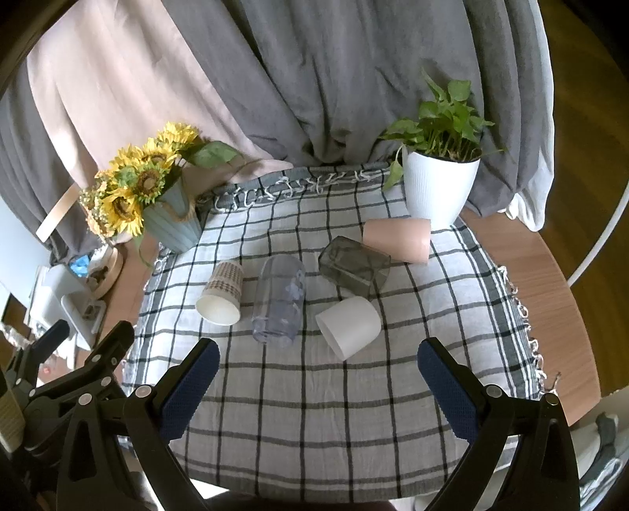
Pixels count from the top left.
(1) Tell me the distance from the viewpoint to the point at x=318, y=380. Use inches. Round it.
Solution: 12 in
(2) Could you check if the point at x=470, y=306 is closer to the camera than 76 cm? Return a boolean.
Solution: True
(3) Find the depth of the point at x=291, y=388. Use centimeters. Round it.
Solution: 29 cm
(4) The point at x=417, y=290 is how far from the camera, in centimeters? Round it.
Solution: 35 cm
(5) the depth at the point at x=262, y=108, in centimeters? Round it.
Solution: 39 cm
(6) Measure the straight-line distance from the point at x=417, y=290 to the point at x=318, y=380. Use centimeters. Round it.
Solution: 20 cm
